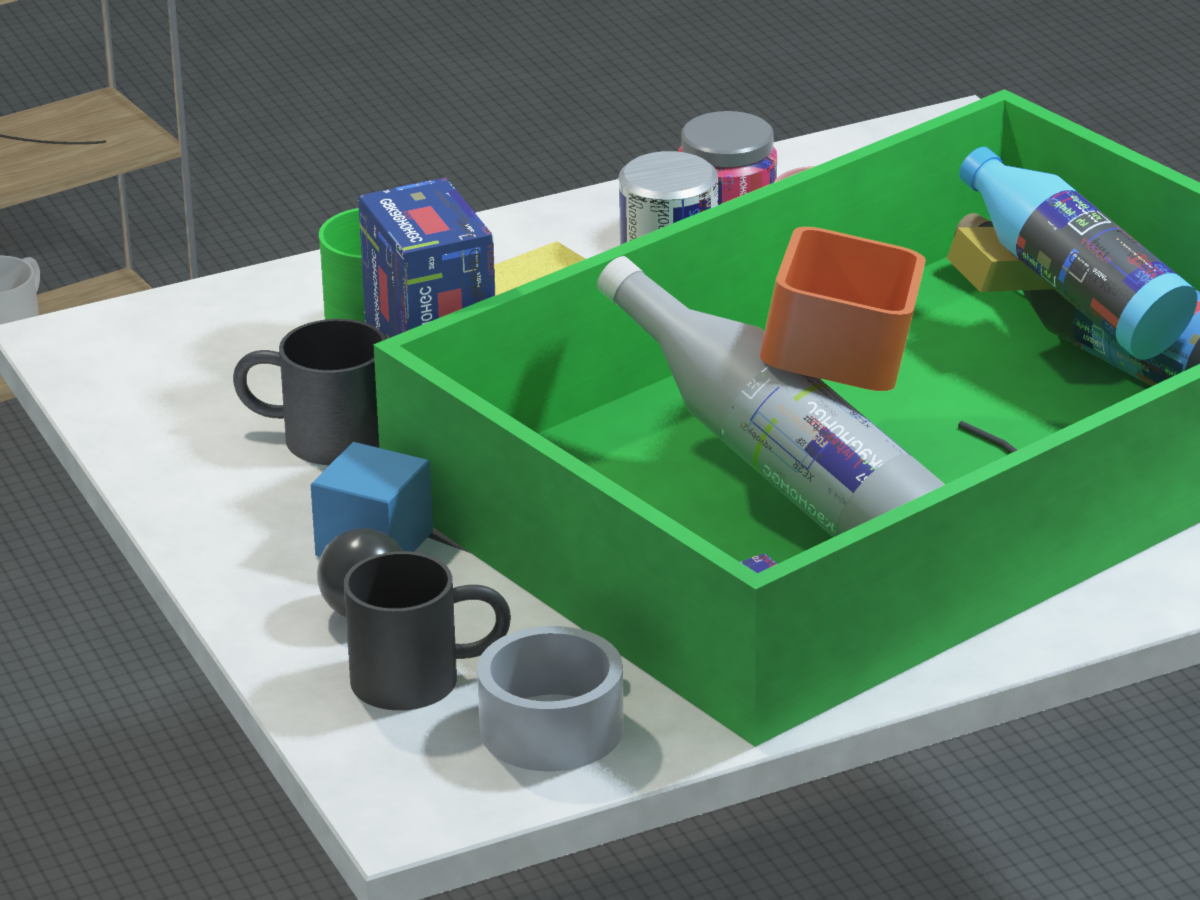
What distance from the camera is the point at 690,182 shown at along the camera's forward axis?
2886 mm

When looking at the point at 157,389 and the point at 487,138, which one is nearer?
the point at 157,389

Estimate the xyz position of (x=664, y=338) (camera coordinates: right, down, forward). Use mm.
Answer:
(45, -77, 2682)

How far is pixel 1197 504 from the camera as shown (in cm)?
266.7

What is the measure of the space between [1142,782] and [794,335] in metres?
1.197

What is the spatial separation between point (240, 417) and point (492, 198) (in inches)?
75.25

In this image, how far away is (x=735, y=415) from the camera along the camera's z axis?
2.630m

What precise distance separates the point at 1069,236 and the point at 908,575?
0.369 m

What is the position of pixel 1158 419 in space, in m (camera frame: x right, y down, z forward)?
(0.374, -0.020, 2.599)

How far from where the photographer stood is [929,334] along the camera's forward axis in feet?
9.517

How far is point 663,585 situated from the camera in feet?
8.146

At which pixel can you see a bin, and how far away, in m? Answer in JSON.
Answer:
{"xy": [837, 324], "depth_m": 2.603}

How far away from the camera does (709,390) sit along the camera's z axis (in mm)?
2641

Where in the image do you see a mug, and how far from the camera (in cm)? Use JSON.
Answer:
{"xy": [409, 629], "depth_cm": 247.4}

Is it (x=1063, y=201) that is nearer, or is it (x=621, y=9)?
(x=1063, y=201)

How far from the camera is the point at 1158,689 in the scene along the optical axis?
149.78 inches

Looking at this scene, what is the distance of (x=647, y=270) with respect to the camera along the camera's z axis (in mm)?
2794

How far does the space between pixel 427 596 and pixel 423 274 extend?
10.74 inches

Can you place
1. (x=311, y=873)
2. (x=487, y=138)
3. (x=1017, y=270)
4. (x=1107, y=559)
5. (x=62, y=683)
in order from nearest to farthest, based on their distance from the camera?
(x=1107, y=559) → (x=1017, y=270) → (x=311, y=873) → (x=62, y=683) → (x=487, y=138)
